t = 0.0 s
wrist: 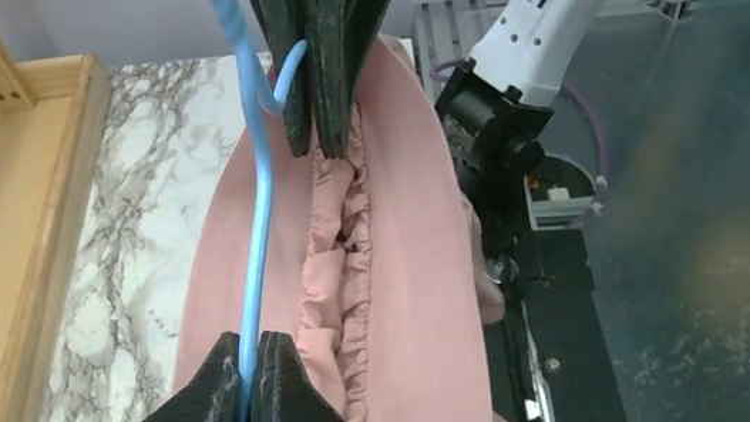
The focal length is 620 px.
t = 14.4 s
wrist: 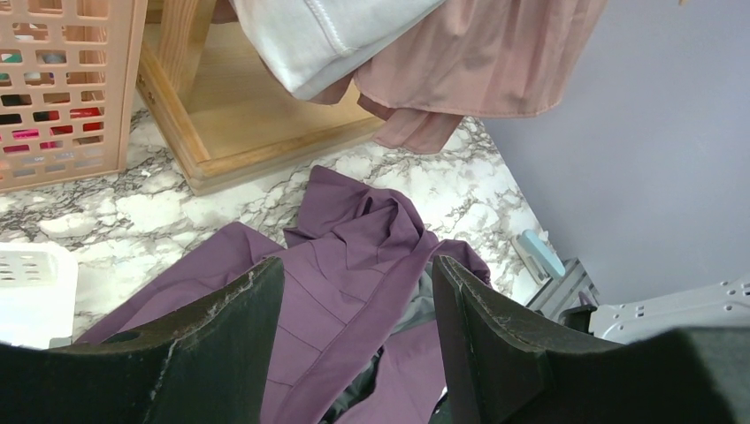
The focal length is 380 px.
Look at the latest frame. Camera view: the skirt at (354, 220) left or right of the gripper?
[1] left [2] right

1

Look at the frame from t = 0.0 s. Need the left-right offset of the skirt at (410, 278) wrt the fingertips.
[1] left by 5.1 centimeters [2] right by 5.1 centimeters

2

